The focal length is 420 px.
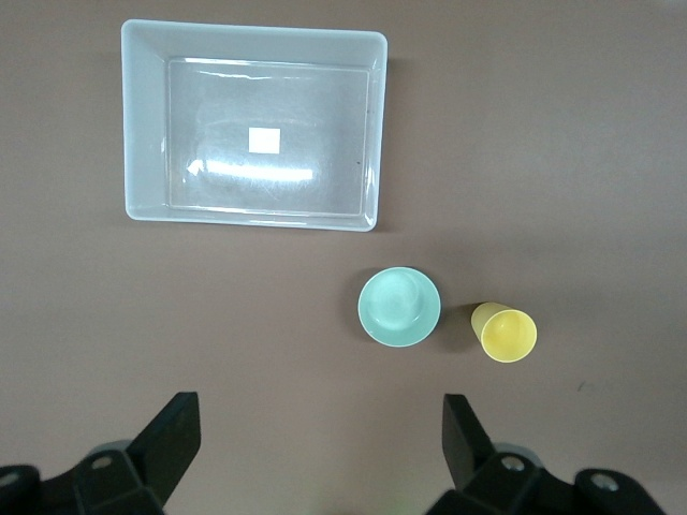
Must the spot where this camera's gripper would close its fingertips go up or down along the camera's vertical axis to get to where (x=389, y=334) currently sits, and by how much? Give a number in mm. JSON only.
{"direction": "down", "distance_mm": 48}

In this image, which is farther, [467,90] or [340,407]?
[340,407]

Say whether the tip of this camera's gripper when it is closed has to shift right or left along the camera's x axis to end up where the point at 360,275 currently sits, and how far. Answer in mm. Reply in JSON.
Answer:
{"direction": "right", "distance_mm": 31}

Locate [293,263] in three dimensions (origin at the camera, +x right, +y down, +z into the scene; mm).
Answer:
(-82, 2, 638)

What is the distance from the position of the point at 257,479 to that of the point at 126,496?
2.274ft

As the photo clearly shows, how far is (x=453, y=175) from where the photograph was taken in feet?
2.032

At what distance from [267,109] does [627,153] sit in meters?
0.537

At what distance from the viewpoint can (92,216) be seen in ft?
2.047

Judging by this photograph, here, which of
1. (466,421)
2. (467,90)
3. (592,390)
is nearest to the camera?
(466,421)

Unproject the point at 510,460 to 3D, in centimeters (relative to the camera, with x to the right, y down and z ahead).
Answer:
(4.2, 5.1, 10.5)

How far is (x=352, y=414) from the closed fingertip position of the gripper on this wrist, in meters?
0.546

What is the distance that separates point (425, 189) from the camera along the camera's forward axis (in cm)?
62.2

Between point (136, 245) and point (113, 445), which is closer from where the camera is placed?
point (136, 245)

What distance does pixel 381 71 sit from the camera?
507 millimetres

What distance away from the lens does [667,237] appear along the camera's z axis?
0.635 metres

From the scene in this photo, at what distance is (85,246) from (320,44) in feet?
1.499

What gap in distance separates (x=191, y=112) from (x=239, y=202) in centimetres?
14.6

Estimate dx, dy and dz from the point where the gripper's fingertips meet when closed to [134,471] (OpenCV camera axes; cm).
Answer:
(-4.3, -1.0, -6.1)

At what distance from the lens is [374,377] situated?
668 millimetres

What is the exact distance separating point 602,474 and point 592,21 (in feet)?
2.265

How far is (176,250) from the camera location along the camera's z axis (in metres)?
0.633

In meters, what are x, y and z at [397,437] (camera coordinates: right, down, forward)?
(0.084, 0.289, 0.684)

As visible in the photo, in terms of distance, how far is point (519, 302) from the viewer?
650 millimetres

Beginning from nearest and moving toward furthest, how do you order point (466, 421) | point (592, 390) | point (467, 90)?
point (466, 421)
point (467, 90)
point (592, 390)

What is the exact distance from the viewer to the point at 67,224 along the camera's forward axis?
62.6 centimetres

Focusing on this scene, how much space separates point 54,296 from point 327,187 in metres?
0.459

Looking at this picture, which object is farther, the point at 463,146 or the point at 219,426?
the point at 219,426
